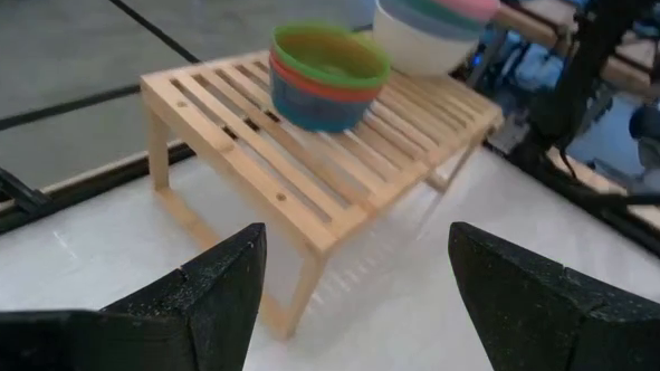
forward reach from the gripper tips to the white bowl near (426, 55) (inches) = 16
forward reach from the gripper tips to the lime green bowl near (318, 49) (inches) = 12
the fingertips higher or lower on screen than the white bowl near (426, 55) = lower
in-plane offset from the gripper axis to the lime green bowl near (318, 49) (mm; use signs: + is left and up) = 19, 51
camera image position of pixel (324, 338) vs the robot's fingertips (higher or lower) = lower
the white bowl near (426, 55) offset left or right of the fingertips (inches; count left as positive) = -5
